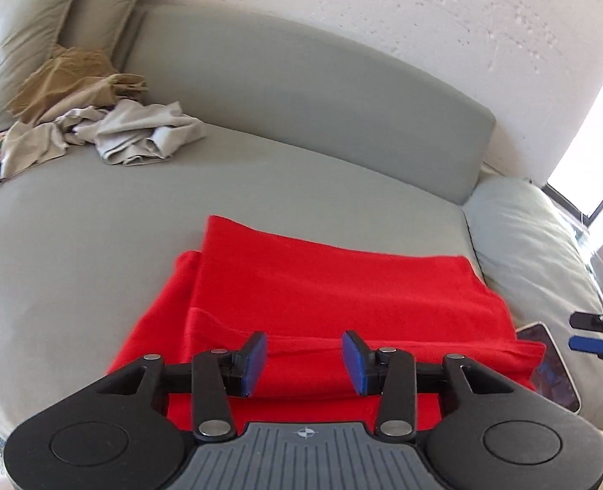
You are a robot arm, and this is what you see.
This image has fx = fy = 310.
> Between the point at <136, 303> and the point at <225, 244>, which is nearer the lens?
the point at <136, 303>
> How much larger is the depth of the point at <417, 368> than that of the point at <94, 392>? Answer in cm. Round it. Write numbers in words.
three centimetres
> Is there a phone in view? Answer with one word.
Yes
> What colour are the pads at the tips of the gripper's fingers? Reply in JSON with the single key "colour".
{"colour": "blue"}
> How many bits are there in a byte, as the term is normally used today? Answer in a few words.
Eight bits
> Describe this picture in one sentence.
A robot gripper with two open fingers is in front of a grey sofa with a folded red cloth item on it, a phone to the right and some crumpled brown and beige cloths at the back left.
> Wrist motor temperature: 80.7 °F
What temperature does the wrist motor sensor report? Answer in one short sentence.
The wrist motor sensor reports 80.7 °F.
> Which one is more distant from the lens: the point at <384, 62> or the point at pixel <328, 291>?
the point at <384, 62>
